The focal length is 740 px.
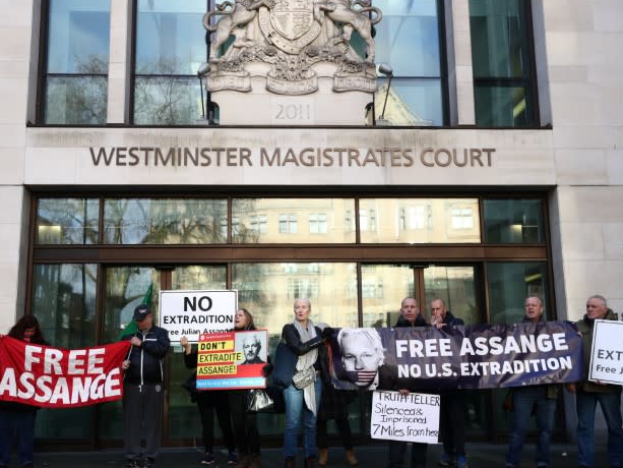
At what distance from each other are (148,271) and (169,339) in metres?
2.61

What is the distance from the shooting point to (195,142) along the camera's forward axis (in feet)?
40.5

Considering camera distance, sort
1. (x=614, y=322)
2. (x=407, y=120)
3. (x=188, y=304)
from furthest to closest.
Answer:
(x=407, y=120)
(x=188, y=304)
(x=614, y=322)

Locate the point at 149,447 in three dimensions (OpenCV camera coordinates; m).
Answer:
(-2.12, 2.80, 9.66)

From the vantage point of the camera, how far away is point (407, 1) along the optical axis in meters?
14.0

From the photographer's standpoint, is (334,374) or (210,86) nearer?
(334,374)

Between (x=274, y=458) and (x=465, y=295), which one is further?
(x=465, y=295)

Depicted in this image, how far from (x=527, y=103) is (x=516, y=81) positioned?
1.48 feet

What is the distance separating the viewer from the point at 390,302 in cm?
1259

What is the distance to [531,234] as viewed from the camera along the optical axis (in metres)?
13.0

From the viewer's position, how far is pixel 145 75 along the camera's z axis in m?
13.3

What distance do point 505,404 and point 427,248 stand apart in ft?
11.7

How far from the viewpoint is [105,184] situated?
12.1 meters

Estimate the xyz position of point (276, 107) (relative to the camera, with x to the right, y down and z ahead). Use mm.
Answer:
(-601, -2195, 12821)

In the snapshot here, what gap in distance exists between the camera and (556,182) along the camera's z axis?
41.6 ft

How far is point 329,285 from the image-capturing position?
41.1 feet

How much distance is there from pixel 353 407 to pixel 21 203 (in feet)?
20.9

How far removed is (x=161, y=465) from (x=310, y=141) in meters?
5.69

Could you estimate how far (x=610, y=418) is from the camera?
30.5ft

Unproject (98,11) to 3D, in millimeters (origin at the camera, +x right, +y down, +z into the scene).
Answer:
(-3905, -4065, 13372)

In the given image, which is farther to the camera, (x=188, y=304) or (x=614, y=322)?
(x=188, y=304)

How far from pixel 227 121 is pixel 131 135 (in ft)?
5.42

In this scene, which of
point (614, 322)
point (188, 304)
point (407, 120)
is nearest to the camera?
point (614, 322)
